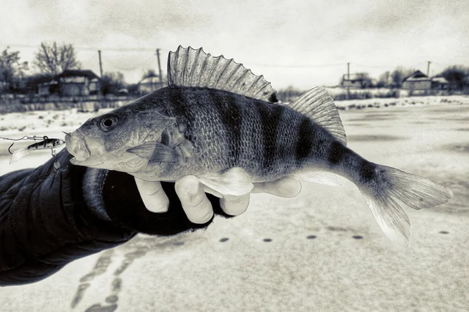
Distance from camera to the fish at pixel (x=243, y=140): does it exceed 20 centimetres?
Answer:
yes
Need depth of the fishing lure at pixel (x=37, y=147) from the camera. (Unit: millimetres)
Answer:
approximately 407 millimetres
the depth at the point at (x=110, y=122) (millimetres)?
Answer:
approximately 390 millimetres
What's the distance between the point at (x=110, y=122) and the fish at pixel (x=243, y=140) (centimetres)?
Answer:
approximately 10.1 centimetres
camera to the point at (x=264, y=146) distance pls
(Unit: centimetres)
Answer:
approximately 42.5 centimetres
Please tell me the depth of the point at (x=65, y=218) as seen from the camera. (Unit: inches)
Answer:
approximately 18.4 inches
